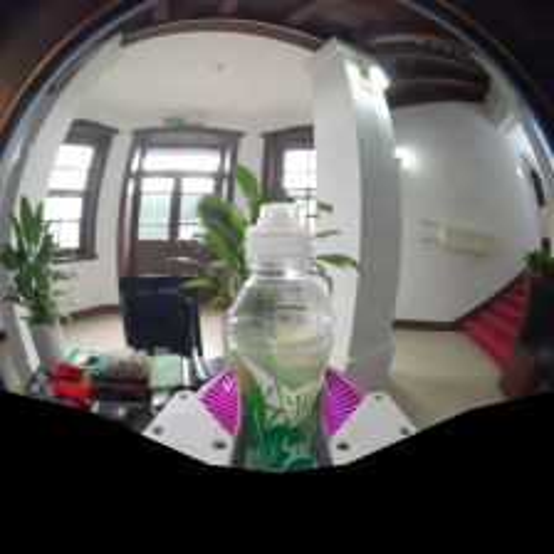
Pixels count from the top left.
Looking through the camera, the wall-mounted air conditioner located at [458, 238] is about 214 cm away.
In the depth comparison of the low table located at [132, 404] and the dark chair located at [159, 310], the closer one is the low table.
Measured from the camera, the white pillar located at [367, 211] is 107 cm away.
